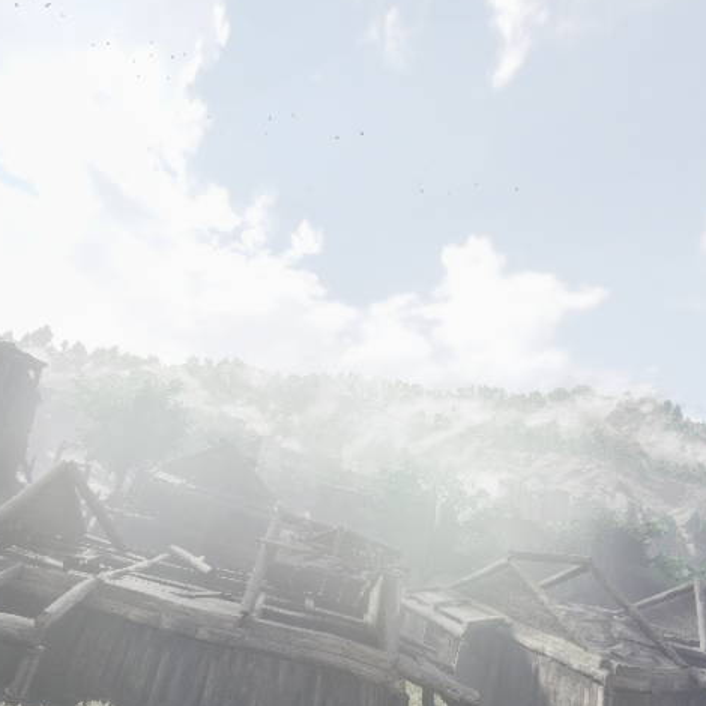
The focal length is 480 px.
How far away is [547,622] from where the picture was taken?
20.2m

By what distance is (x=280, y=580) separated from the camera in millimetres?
21988

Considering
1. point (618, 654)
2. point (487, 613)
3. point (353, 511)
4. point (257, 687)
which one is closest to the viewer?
point (257, 687)

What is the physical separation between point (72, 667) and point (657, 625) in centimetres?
3155

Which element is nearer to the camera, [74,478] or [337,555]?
[337,555]

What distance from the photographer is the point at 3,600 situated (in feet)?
42.8

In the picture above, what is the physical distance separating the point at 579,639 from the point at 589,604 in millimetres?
17149

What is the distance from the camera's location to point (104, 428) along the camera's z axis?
1583 inches

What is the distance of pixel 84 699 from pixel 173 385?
3493cm

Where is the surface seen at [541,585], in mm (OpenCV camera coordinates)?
(9781, 12384, 25963)

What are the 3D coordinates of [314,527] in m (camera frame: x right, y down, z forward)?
(-1.65, 7.16, 19.15)

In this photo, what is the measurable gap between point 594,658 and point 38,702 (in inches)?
728

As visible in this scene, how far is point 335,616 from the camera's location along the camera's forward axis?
17879mm

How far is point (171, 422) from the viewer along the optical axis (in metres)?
45.1

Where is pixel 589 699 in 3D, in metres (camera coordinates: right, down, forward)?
(8.43, 12.60, 17.80)

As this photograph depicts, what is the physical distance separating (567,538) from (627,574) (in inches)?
196

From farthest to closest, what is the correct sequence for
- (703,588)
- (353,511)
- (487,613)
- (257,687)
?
(353,511), (703,588), (487,613), (257,687)

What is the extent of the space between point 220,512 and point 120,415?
13302 millimetres

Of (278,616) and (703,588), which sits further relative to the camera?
(703,588)

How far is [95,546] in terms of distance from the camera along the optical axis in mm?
19678

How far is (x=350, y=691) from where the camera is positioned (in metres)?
13.4

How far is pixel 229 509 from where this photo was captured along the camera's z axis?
100 feet

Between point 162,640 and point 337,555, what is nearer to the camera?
point 162,640
